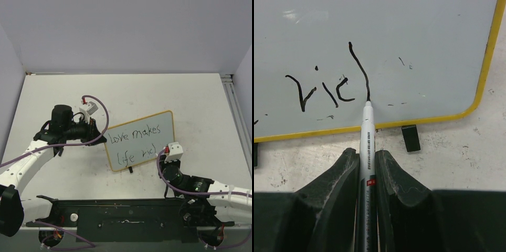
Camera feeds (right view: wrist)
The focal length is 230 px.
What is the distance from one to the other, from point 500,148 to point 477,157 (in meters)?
0.024

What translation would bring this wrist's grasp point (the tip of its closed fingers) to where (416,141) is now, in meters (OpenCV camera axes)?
(0.041, -0.004, 0.054)

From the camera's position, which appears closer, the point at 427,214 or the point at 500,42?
the point at 427,214

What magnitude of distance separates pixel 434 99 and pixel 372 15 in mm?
81

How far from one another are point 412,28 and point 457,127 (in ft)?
0.375

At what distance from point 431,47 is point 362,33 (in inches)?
1.89

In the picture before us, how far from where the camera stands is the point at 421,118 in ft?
0.650

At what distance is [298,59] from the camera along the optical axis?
159 millimetres

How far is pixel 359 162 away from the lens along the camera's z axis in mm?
127

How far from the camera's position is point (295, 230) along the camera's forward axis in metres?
0.034

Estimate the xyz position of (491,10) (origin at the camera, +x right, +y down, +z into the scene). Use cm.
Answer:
(6.9, -7.2, 14.3)

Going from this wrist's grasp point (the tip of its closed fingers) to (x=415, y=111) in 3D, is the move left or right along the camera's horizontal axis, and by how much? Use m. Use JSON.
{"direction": "right", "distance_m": 0.038}

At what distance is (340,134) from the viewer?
227mm

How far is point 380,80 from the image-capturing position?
17.2 cm

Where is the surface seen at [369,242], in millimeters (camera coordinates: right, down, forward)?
(-4, 49, 96)

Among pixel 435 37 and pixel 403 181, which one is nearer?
pixel 403 181

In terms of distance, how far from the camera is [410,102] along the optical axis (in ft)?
0.613

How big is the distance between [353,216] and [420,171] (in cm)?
12.9

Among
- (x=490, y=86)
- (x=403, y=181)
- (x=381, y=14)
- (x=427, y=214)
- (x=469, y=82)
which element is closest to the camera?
(x=427, y=214)

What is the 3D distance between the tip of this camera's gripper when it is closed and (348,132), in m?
0.082

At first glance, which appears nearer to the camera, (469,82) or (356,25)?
(356,25)

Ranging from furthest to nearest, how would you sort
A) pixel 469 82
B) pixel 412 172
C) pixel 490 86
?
pixel 490 86
pixel 412 172
pixel 469 82

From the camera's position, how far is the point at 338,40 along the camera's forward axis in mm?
151

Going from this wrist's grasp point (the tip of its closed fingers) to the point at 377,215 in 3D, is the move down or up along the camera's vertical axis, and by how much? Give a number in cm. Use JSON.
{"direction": "down", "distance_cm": 2.3}

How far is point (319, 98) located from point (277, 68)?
0.123 ft

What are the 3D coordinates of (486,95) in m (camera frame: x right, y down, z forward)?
(0.109, -0.031, 0.235)

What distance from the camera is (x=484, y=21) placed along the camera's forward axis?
0.148m
